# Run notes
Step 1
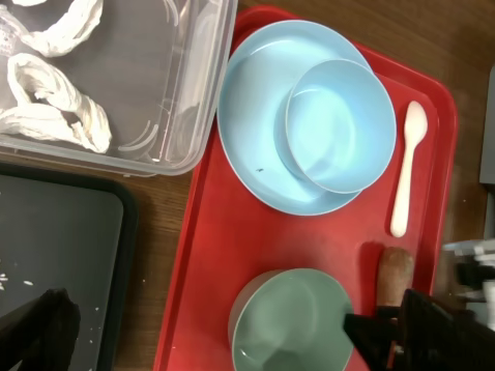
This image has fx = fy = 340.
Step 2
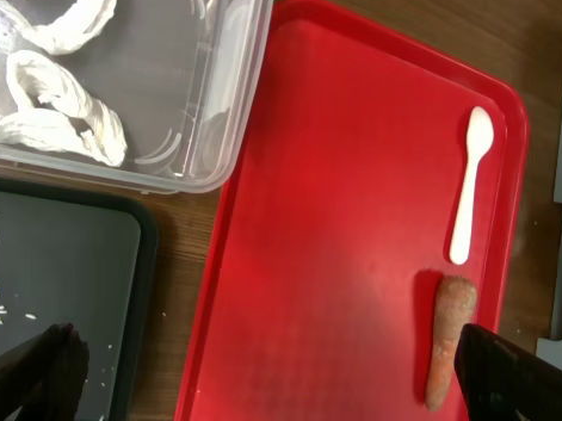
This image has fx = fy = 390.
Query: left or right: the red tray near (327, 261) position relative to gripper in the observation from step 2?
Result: Right
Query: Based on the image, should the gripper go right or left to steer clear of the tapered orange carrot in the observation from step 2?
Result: Left
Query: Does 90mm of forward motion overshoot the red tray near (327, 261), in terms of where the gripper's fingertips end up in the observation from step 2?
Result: Nope
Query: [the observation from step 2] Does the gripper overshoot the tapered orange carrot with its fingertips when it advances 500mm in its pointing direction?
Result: Yep
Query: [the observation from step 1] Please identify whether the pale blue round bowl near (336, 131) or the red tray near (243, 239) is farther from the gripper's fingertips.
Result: The pale blue round bowl
